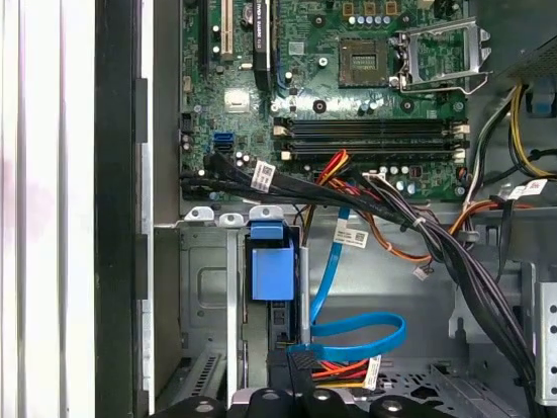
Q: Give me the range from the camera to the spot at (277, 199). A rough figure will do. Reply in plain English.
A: That's 283 mm.
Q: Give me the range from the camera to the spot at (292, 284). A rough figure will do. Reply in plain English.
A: Looks like 204 mm.
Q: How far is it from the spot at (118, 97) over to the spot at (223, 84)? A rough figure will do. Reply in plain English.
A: My estimate is 170 mm.
